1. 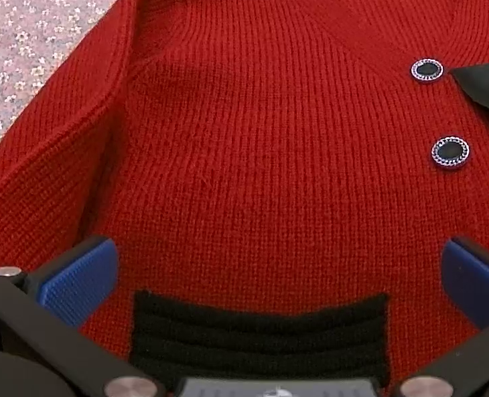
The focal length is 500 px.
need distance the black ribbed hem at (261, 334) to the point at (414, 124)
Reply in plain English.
I'd say 148 millimetres.
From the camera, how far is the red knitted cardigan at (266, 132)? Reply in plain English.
Depth: 274 millimetres.
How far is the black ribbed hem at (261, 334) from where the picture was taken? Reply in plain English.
About 227 millimetres from the camera.
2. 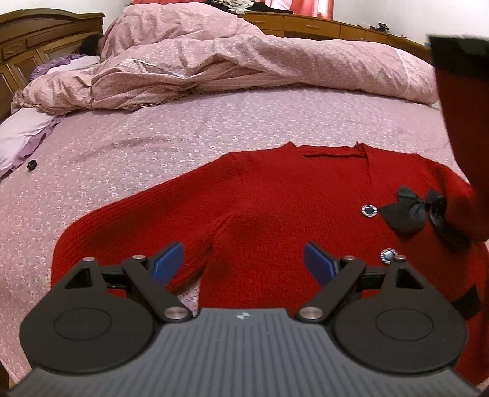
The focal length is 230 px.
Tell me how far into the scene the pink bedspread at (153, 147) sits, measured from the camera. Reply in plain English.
411 millimetres or so.
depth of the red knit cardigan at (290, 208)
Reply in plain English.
The red knit cardigan at (290, 208) sits about 277 millimetres away.
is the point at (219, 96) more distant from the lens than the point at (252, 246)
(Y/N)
Y
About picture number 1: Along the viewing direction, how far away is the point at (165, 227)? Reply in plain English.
241 millimetres or so.
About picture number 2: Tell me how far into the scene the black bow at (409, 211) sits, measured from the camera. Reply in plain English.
Its depth is about 267 millimetres.
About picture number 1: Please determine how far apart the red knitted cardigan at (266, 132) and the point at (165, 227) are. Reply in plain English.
Roughly 79 millimetres in a straight line.
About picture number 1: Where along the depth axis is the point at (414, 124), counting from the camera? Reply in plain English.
276 millimetres from the camera.
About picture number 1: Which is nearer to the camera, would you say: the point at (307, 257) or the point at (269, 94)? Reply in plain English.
Looks like the point at (307, 257).
